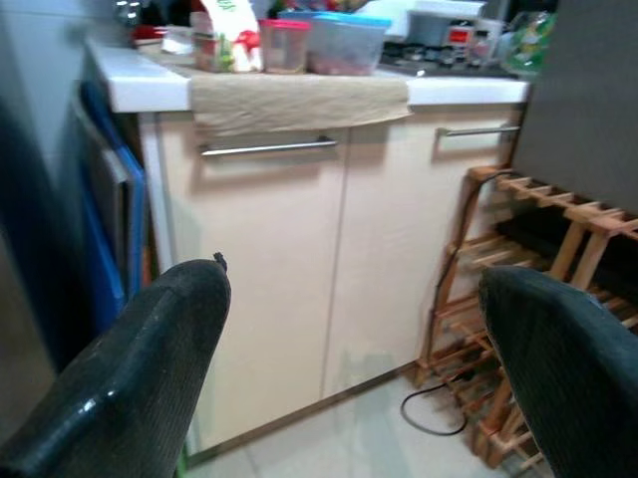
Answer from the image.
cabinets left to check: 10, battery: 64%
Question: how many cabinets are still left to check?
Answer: there are 10 cabinets left to check.

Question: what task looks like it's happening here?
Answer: the gripper seems to be approaching a kitchen cabinet, maybe to open it, though the exact task isn't clear.

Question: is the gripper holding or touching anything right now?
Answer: nothing, it's empty

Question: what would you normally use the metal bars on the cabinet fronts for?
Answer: they're handles for pulling the cabinets open.

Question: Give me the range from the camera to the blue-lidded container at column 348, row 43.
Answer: 59.9 centimeters

